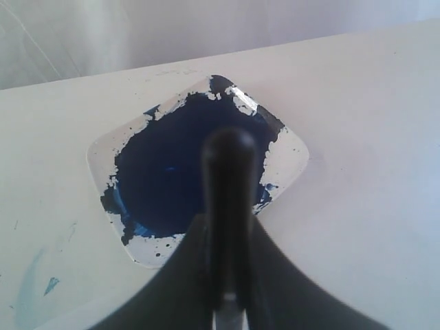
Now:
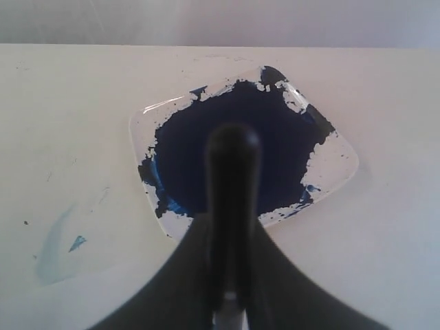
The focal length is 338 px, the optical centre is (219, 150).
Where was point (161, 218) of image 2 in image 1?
[127, 245]
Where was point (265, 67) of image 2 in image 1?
[213, 76]
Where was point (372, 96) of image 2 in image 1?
[317, 86]
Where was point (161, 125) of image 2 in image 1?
[120, 151]
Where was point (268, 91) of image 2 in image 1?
[219, 99]
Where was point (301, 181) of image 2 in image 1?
[260, 182]
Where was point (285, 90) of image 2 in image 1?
[235, 95]
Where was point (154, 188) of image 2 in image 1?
[119, 215]
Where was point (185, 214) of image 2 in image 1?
[152, 236]
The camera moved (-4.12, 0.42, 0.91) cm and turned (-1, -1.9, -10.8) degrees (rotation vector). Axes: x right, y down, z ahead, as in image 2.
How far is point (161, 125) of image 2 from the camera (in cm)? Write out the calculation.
In image 1: (120, 151)
Lens distortion: small
Corrected for the turn = (120, 151) rotated by (1, 1.9, 10.8) degrees = (134, 128)
Parallax in x = 134 - 161 = -27 px
Pixels from centre = 134 - 219 = -85 px
Depth = (focal length * move right - pixels from centre * move ahead) / parallax = (338 * (-4.12) - (-85) * 0.91) / (-27) = (-1392.56 - (-77.35)) / (-27) = -1315.21 / (-27) = 48.7 cm
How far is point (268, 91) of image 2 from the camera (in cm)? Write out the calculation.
In image 1: (219, 99)
Lens distortion: small
Corrected for the turn = (219, 99) rotated by (1, 1.9, 10.8) degrees = (240, 95)
Parallax in x = 240 - 268 = -28 px
Pixels from centre = 240 - 219 = 21 px
Depth = (focal length * move right - pixels from centre * move ahead) / parallax = (338 * (-4.12) - 21 * 0.91) / (-28) = (-1392.56 - 19.11) / (-28) = -1411.67 / (-28) = 50.4 cm
